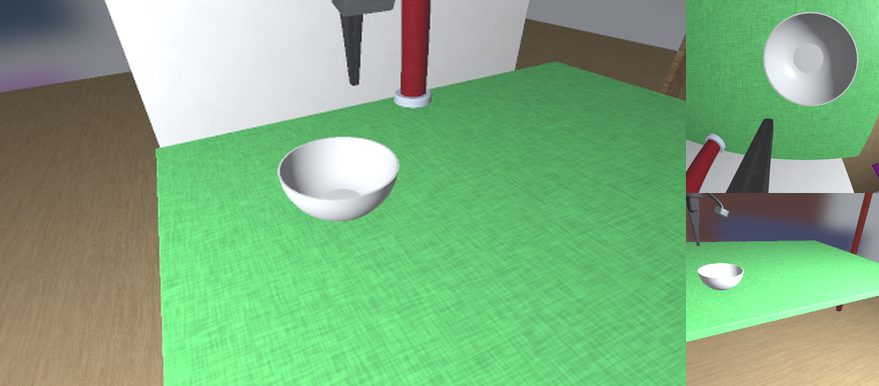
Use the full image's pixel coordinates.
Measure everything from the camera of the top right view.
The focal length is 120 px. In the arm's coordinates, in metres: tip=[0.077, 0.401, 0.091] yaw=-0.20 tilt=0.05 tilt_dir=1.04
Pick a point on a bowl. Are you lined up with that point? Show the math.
Bowl: pixel (810, 59)
Spot straight below the gripper: (780, 84)
Error right in the picture ≈ 0.069 m
Error up in the picture ≈ 0.065 m
Picture right, in the arm's axes = (cos(yaw), sin(yaw)) = (cos(-0.20), sin(-0.20)) = (0.980, -0.199)
Picture up, in the arm's axes = (-sin(yaw), cos(yaw)) = (0.199, 0.980)
Move = error right * picture right + error up * picture up = 0.069 * (0.980, -0.199) + 0.065 * (0.199, 0.980) = (0.081, 0.050) m
Goal = tip + move = (0.077, 0.401) + (0.081, 0.050) = (0.158, 0.451) m
Distance to move = sqrt(0.081^2 + 0.050^2) = 0.095 m
Lined up (within 0.02 m)? 0.095 >= 0.02, so no
